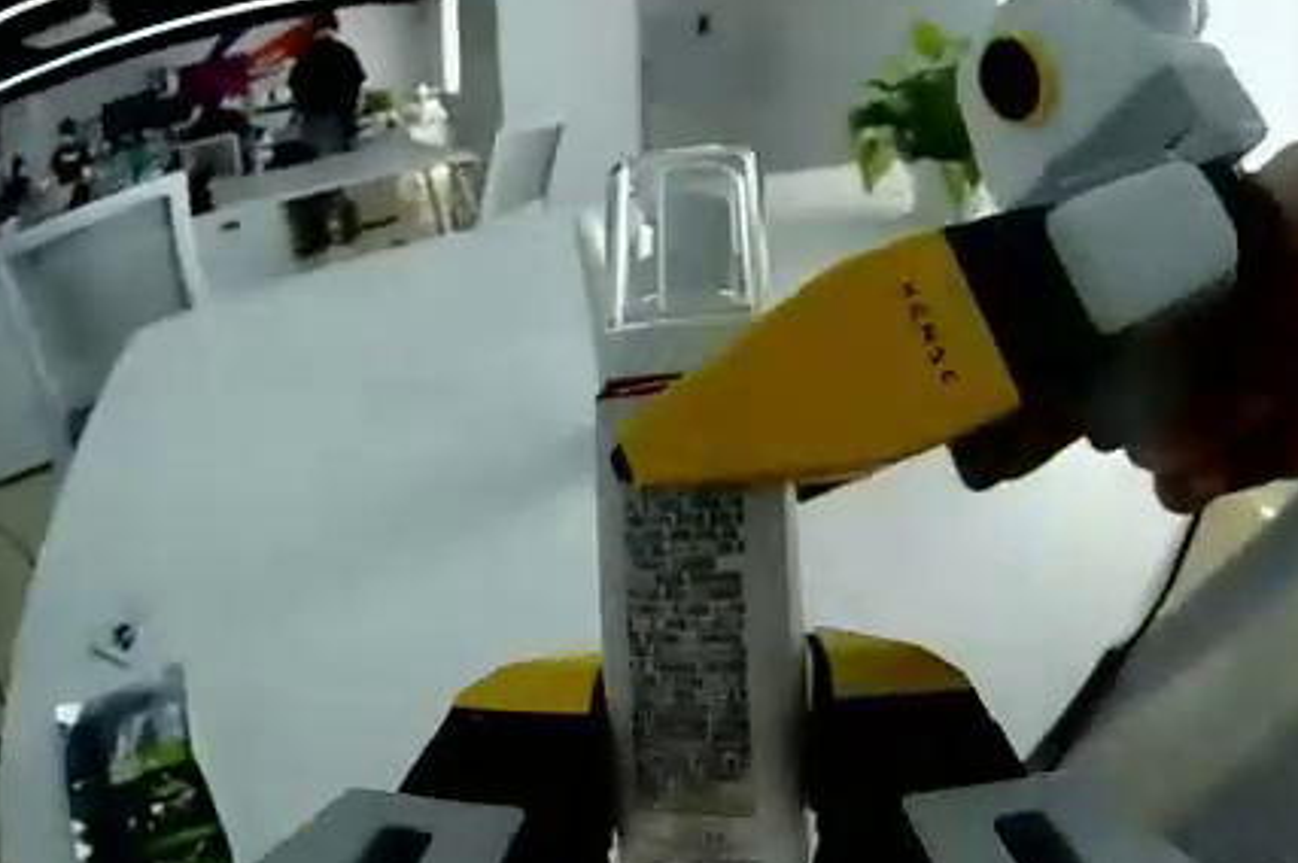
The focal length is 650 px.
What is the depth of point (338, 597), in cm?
33.5
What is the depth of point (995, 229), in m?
0.079
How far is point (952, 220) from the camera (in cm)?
101.6
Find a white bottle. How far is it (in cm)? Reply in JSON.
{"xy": [697, 566], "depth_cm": 8.2}
